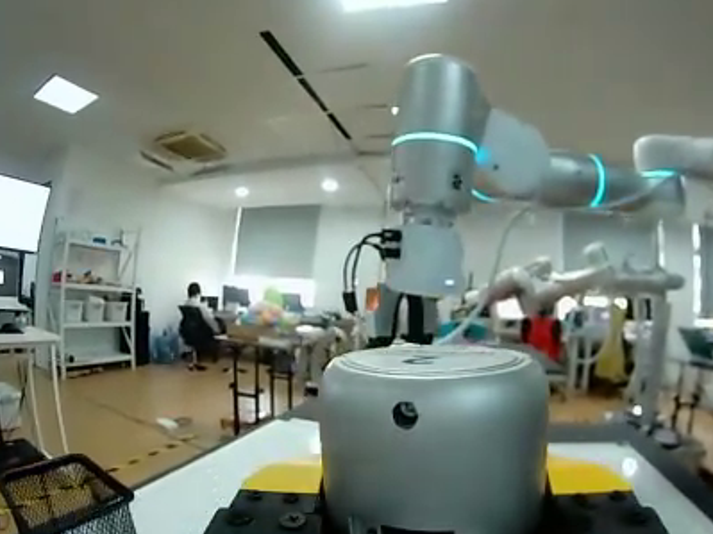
Depth of the point at 222,367 from the viewer, in centimeters? Just the number. Answer: 500
camera to the point at 134,238 distance pls
(in centimeters) Just the number. Answer: 458
Depth estimate for the point at 218,265, please. (in centimeters) Just the number. Answer: 579
how far away is the point at 202,313 from the camera in this shot
(in centimeters) Just the number. Answer: 500
Between the point at 172,495 and the point at 635,36, which is further from where the shot was taken? Answer: point at 635,36
